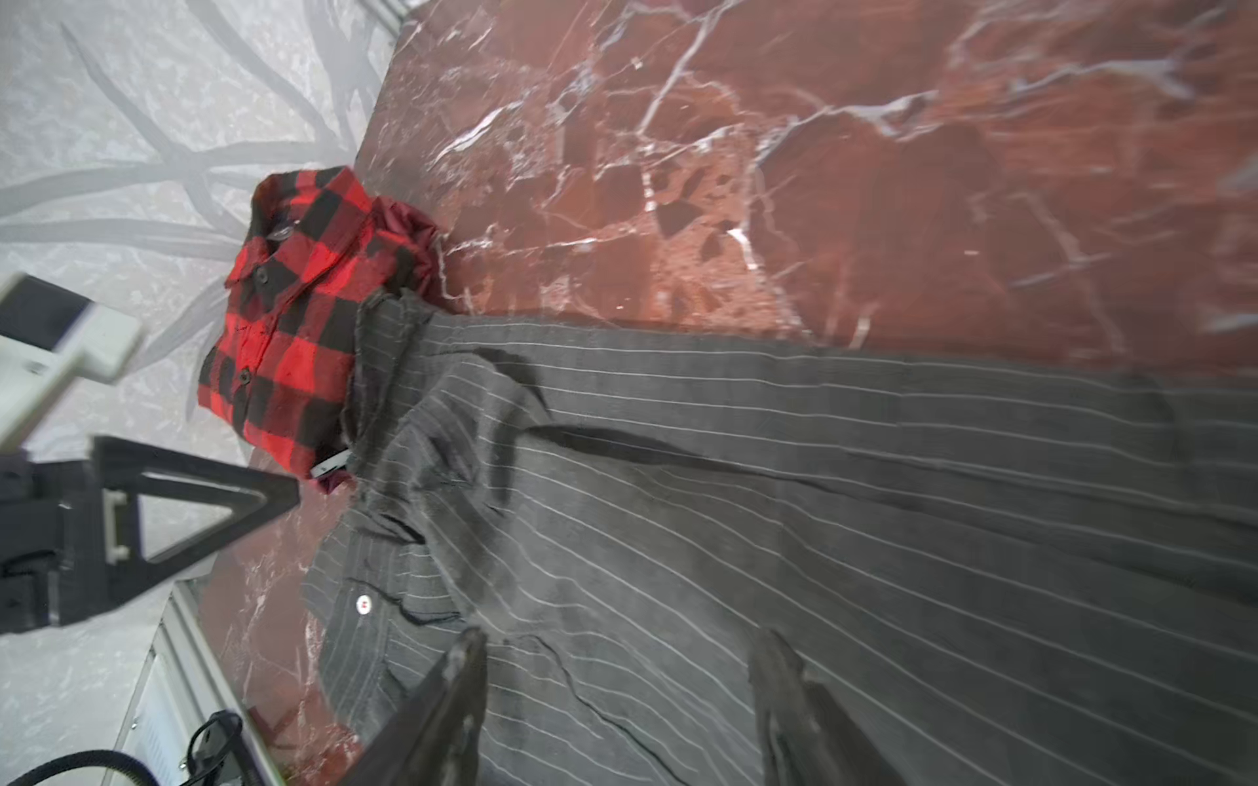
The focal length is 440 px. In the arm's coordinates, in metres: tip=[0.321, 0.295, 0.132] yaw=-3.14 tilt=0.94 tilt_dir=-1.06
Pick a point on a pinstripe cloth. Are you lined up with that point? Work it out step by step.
Pinstripe cloth: pixel (816, 511)
Where the gripper would land, going straight down: (721, 611)
Gap right in the picture ≈ 0.031 m
Gap up in the picture ≈ 0.031 m
Picture right, in the arm's axes = (cos(yaw), sin(yaw)) = (cos(-3.14), sin(-3.14)) = (-1.000, -0.002)
Picture up, in the arm's axes = (-sin(yaw), cos(yaw)) = (0.002, -1.000)
Move = gap right × picture right + gap up × picture up = 0.031 × (-1.000, -0.002) + 0.031 × (0.002, -1.000) = (-0.031, -0.031) m
Goal = tip + move = (0.321, 0.295) + (-0.031, -0.031) = (0.290, 0.264) m
Length of the move = √((-0.031)² + (-0.031)²) = 0.044 m
Lined up (within 0.02 m)? 0.044 ≥ 0.02, so no
